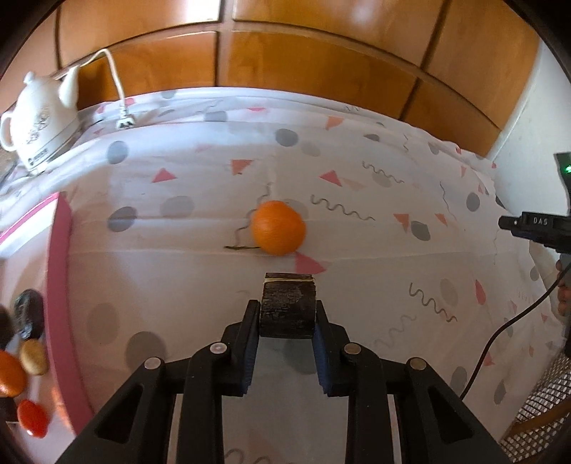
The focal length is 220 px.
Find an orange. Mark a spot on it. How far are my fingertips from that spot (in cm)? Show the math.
Where the fingertips would meet: pixel (283, 305), depth ≈ 13.1 cm
Orange: pixel (278, 227), depth ≈ 14.4 cm
Ahead = object depth − fingertip depth = 14.4 − 13.1 = 1.3 cm
Right of the fingertips ≈ -0.3 cm
Down from the fingertips ≈ -4.9 cm
Total distance = √(ahead² + right² + down²) = √(1.3² + (-0.3)² + (-4.9)²) = 5.1 cm
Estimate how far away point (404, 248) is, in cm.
19.4
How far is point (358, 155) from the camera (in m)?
0.274
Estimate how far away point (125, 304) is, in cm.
11.9
